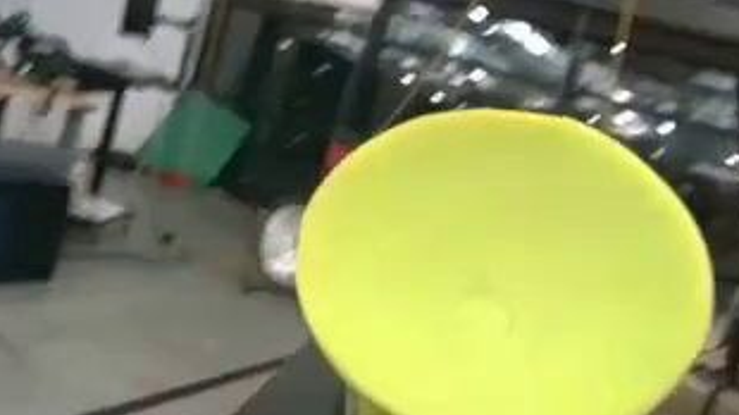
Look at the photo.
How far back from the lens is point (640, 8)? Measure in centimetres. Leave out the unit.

398

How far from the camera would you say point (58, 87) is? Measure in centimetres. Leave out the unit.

358

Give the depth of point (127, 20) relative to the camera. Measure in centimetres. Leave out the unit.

434

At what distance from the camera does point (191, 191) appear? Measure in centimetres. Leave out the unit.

523

